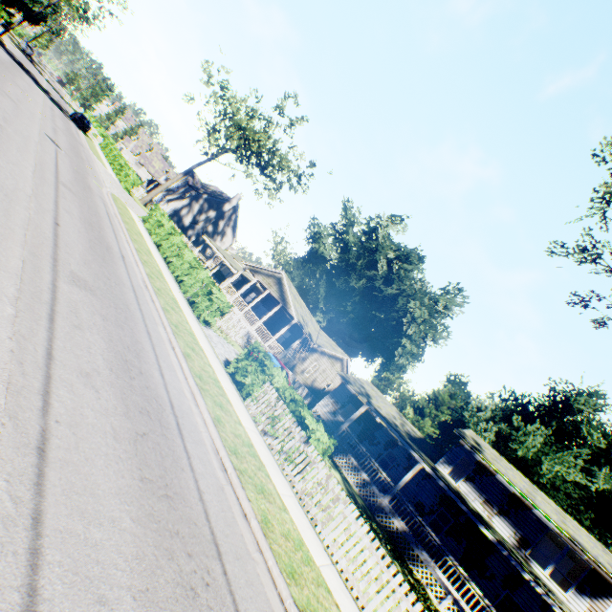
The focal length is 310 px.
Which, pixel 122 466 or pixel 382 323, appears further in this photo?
pixel 382 323

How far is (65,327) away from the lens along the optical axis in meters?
5.32

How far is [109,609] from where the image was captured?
2771 millimetres

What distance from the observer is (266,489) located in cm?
740

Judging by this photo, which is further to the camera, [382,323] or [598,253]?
[382,323]

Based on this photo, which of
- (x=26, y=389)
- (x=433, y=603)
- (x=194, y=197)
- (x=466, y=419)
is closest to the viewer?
(x=26, y=389)

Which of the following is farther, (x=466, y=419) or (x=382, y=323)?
(x=382, y=323)

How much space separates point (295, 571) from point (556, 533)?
72.5 feet

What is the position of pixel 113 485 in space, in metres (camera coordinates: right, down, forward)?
(-2.39, 2.22, 3.79)

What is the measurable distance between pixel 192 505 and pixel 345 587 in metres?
5.07

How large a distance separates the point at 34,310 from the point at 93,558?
3.87 m

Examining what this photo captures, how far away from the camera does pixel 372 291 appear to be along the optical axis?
61094 millimetres

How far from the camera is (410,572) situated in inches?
609

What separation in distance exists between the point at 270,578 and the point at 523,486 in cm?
2371

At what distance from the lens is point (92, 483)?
3.55 m

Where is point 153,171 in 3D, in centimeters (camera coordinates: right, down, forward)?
(-3299, -2906, 6619)

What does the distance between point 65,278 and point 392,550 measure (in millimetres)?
18707

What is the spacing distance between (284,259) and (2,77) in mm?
55186

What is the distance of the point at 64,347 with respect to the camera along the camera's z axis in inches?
193

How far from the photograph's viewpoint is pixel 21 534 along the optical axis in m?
2.61

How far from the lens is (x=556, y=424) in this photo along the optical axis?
38062 millimetres

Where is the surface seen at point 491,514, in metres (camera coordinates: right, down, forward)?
(12.35, 13.87, 20.31)

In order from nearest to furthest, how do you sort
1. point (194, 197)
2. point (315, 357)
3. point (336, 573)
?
point (336, 573) < point (315, 357) < point (194, 197)
